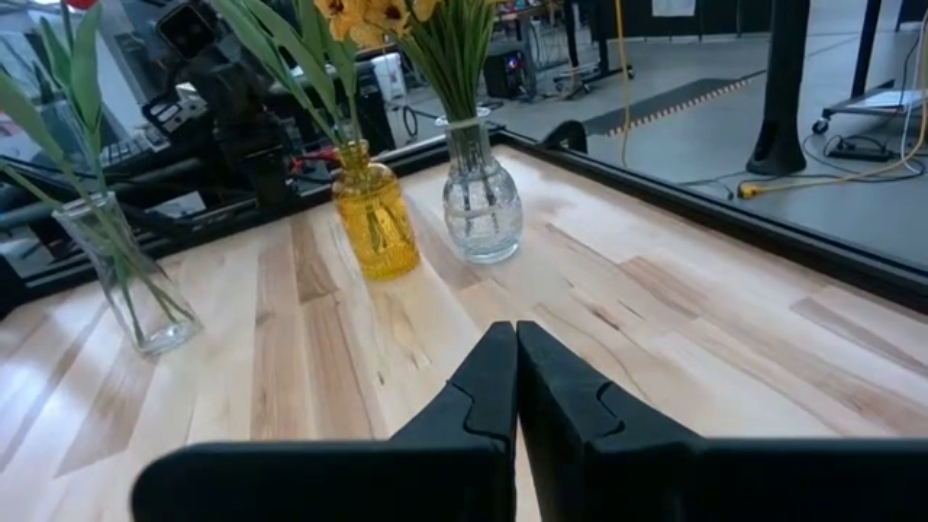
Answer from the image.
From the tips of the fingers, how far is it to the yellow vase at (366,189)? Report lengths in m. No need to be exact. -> My estimate: 0.35 m.
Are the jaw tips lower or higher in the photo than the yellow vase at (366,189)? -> In the photo, the jaw tips appear lower than the yellow vase at (366,189).
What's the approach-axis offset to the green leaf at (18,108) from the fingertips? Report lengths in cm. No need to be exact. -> 24 cm from the fingertips.
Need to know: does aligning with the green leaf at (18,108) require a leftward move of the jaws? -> yes
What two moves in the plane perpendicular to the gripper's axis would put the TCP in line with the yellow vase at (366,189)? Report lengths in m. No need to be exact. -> You'd move 0.11 m left and 0.03 m down.
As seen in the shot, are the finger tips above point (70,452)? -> Yes.
